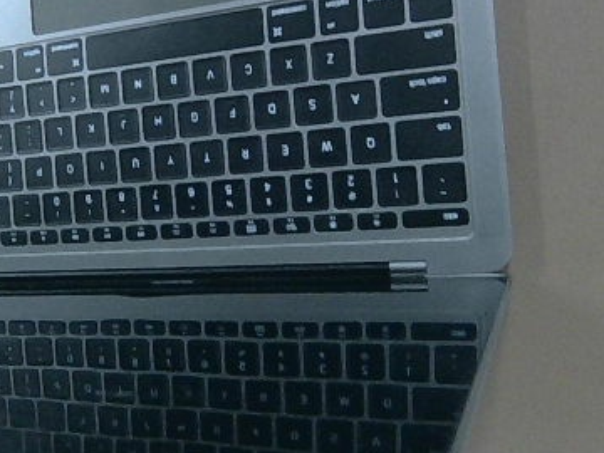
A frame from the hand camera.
**Question:** What's the distance from my viewpoint to the point at x=497, y=180?
**Answer:** 316 mm.

**Question:** I want to know how far the point at x=391, y=452 is from the camera.
**Answer:** 175 mm.

**Question:** I want to know how far the point at x=178, y=130 is from the camera.
**Answer:** 357 mm.

**Question:** The point at x=457, y=378 or the point at x=234, y=46: which one is farther away from the camera?
**Answer:** The point at x=234, y=46.

**Question:** Measure how far the point at x=160, y=29 and the point at x=497, y=180 are from each other.
**Answer:** 167 mm.

**Question:** Find the depth of the point at x=435, y=279.
**Answer:** 325 mm.

**Question:** What's the z-distance of the point at x=160, y=29 from the camera?
**Answer:** 356 mm.

**Question:** What's the spatial distance between the point at x=457, y=378 and the point at x=234, y=46?
**Answer:** 192 mm.

